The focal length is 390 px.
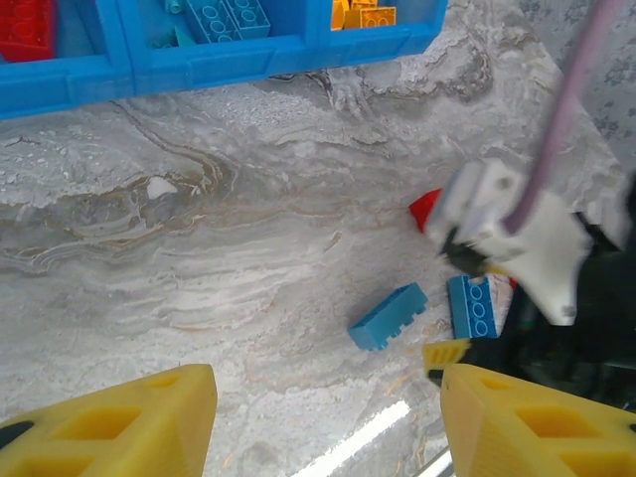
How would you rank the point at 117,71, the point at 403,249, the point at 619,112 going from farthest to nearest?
1. the point at 619,112
2. the point at 403,249
3. the point at 117,71

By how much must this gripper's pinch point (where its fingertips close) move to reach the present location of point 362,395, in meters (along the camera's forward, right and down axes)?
(0.218, 0.030, 0.090)

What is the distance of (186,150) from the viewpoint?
32.2cm

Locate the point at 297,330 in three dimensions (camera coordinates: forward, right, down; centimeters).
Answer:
(30.9, -2.0, 7.2)

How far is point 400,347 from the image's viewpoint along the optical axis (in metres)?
0.337

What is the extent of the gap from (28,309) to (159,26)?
0.258 metres

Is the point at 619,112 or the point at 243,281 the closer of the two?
the point at 243,281

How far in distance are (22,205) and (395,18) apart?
389 millimetres

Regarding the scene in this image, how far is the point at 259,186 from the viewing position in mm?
336

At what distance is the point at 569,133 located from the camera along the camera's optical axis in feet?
1.720

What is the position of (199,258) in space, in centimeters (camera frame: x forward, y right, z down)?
(29.9, -9.5, 1.5)

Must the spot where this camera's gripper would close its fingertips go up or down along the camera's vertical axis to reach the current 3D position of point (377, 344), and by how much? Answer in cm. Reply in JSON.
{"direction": "down", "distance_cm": 4.5}

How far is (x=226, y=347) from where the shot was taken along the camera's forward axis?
286 millimetres

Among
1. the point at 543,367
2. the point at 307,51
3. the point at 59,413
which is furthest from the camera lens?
the point at 307,51

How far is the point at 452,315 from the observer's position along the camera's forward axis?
1.196ft

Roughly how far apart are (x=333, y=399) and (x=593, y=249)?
0.673ft

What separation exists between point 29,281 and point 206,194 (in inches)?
5.26

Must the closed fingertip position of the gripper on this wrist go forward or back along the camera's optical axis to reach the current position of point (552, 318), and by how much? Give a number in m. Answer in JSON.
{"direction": "forward", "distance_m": 0.091}

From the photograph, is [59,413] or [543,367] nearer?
[59,413]

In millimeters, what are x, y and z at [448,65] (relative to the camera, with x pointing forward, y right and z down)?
(477, 155, -214)

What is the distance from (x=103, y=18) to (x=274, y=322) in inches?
9.26

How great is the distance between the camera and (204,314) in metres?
0.288

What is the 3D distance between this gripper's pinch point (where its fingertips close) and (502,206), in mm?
126

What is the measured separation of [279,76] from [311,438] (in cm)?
32.3

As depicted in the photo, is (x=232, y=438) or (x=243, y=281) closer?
(x=232, y=438)

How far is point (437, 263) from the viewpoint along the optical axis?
37.8cm

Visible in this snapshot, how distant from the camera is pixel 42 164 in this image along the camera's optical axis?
0.917ft
